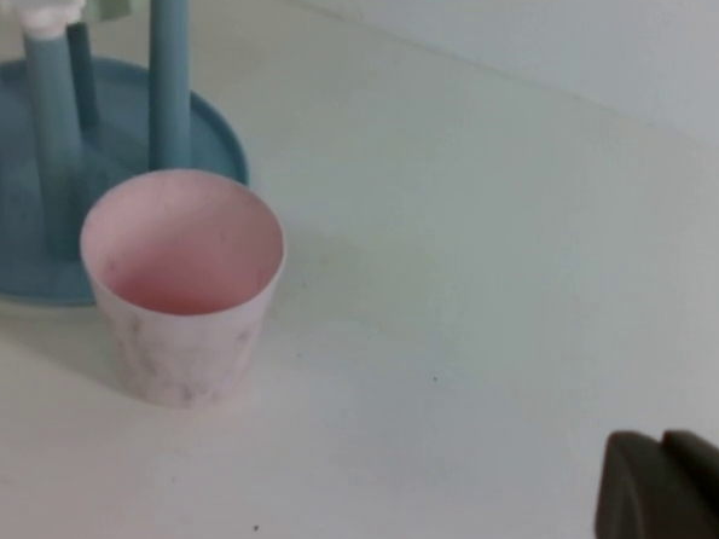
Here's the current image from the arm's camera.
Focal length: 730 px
Next: pixel x=0, y=522 or the white table located at x=488, y=225, which is closer to the camera? Answer: Pixel x=0, y=522.
From this vantage point, how far off is pixel x=4, y=279 in cm? Answer: 35.7 cm.
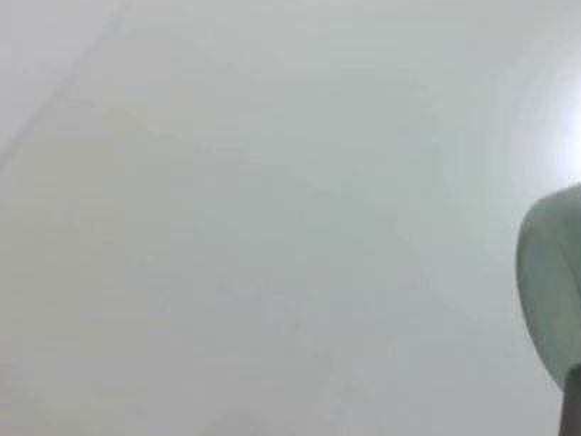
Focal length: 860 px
Next: pixel x=303, y=280 or pixel x=335, y=53, which is closer to the camera? Answer: Pixel x=303, y=280.
From this vantage point, how far off is pixel x=389, y=300 in cm? Answer: 63.2 cm.
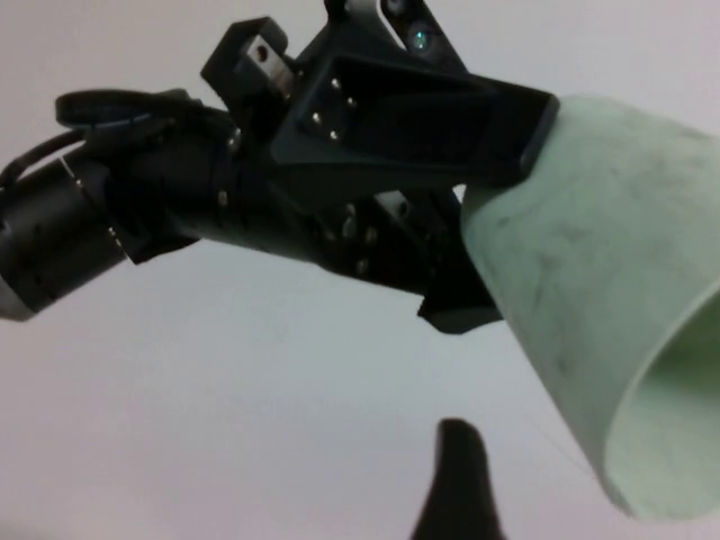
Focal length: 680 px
Next: pixel x=431, y=169 or pixel x=28, y=377, which is closer to the camera? Answer: Pixel x=431, y=169.
From this vantage point, how far off is pixel x=70, y=51 in cm? Answer: 58.0 cm.
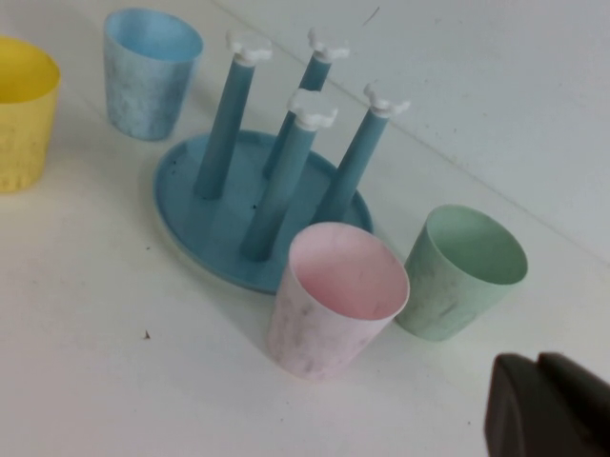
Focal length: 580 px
Next: the pale mint-green tapered plastic cup located at x=462, y=272 or pixel x=362, y=79, which is closer to the camera? Answer: The pale mint-green tapered plastic cup located at x=462, y=272.
From this vantage point, how far off is pixel x=83, y=261 in cm? Answer: 39.2 cm.
